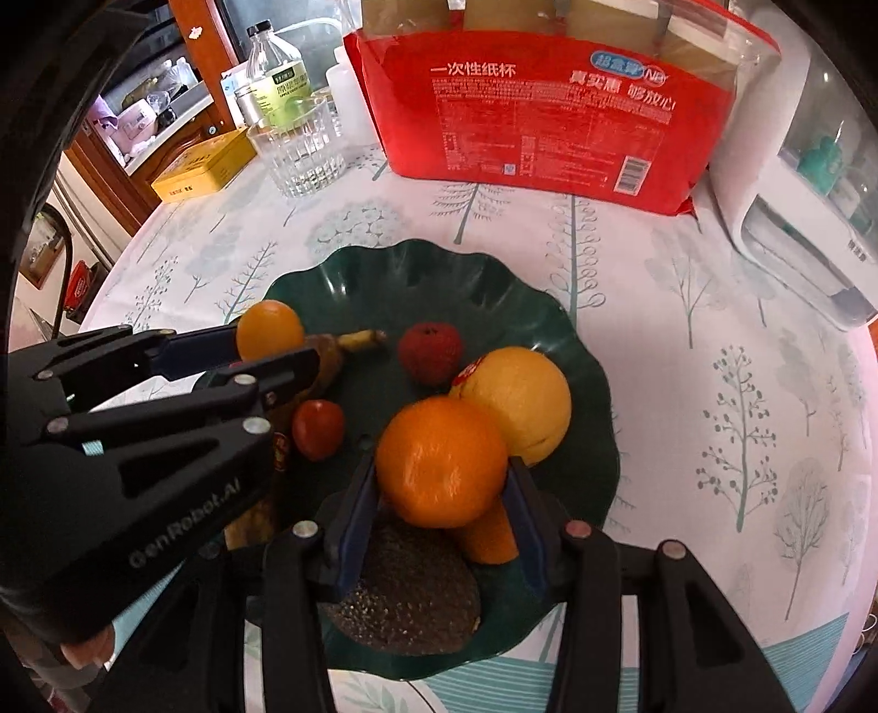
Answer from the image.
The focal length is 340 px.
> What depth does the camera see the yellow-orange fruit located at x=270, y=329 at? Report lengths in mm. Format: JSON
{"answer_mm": 127}
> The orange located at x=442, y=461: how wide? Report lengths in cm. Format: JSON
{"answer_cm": 4.4}
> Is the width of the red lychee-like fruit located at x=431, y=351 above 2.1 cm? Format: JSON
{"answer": true}
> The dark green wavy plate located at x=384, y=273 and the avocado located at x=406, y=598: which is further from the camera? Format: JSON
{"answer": "dark green wavy plate"}
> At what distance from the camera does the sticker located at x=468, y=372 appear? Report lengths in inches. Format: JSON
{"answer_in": 5.6}
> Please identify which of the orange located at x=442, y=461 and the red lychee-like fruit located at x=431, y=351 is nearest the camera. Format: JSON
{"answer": "orange"}
